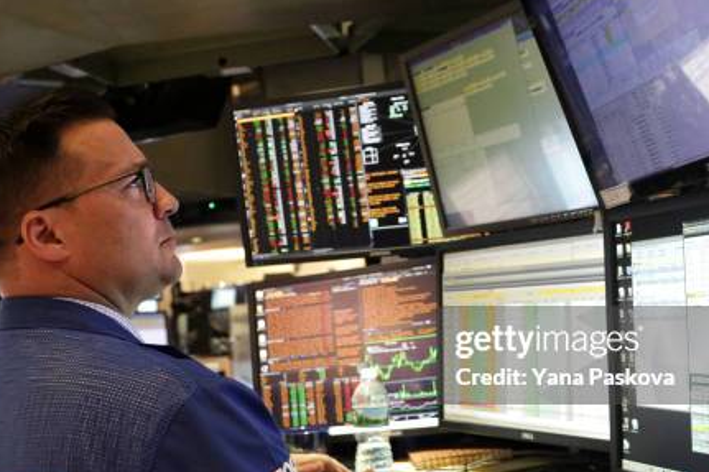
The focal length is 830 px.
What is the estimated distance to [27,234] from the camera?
1.04 meters

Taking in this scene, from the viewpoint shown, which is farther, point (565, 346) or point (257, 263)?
point (257, 263)

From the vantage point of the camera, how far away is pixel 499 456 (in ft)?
5.90

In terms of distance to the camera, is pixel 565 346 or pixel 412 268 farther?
pixel 412 268

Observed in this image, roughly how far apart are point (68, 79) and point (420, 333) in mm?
1912

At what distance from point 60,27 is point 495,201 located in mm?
1194

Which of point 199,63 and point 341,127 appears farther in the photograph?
point 199,63

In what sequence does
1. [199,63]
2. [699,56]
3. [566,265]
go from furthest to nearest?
[199,63]
[566,265]
[699,56]

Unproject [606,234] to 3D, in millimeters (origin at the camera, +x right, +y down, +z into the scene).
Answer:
(408, -3, 1358)

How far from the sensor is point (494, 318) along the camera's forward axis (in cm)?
168

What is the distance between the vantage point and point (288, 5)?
2.07 metres

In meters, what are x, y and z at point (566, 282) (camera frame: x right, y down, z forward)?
(0.39, 0.08, 1.53)

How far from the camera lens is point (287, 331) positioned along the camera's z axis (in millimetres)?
1948

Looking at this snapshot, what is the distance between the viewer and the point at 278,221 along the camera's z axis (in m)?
2.03

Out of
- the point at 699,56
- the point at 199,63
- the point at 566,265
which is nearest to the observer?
the point at 699,56

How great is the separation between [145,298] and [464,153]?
85 centimetres

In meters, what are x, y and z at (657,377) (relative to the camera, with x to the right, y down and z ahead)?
(0.45, 0.21, 1.26)

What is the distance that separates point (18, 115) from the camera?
1.09 metres

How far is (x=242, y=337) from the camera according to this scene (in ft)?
12.9

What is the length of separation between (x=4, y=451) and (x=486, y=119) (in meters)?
1.14

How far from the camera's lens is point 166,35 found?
2.23 metres

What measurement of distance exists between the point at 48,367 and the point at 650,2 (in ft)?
3.18

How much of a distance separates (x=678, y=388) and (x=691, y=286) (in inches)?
5.9
